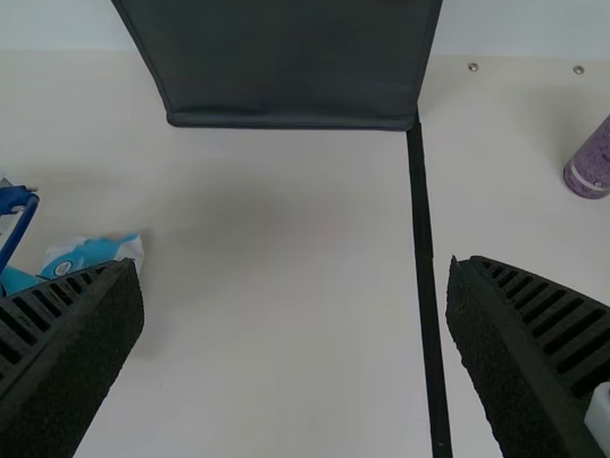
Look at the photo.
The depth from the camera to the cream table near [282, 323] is 44 centimeters.
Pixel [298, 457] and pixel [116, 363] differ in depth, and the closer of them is pixel [116, 363].
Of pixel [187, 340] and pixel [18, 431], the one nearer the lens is pixel [18, 431].
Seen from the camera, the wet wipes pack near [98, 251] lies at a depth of 44 centimeters.
